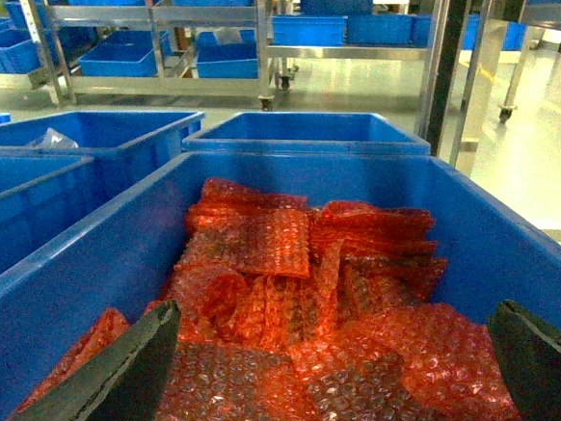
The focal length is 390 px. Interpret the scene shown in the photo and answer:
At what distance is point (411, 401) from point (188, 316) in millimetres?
173

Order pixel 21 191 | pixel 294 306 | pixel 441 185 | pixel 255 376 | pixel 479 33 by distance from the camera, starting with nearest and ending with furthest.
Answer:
pixel 255 376
pixel 294 306
pixel 21 191
pixel 441 185
pixel 479 33

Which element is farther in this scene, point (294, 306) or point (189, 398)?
point (294, 306)

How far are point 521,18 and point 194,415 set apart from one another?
0.771 metres

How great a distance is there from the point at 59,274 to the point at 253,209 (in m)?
0.264

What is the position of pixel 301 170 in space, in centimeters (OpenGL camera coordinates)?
(2.9, 5.6, -54.0)

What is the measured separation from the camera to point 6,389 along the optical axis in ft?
0.679

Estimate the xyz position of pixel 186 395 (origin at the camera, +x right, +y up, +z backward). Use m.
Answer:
(-0.055, -0.109, -0.224)

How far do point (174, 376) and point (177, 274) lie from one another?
0.183 meters

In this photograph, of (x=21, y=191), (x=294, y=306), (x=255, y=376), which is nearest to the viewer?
(x=255, y=376)

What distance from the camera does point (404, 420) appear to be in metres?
0.220

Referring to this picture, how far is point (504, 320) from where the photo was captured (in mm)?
93

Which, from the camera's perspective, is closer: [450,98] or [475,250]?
[475,250]

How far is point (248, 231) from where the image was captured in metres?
0.446

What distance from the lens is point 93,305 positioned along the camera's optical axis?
0.940 feet

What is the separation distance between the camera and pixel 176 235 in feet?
1.481

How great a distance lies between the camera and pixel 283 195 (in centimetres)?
52.1

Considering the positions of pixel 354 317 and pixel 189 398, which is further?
pixel 354 317

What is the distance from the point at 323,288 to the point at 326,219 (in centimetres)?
11.8

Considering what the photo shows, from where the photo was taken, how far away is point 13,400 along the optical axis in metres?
0.211

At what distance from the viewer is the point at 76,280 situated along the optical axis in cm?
26.8

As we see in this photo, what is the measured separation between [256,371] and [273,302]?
0.088 metres

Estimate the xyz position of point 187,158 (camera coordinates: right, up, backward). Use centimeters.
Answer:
(-12.0, 6.7, -50.8)
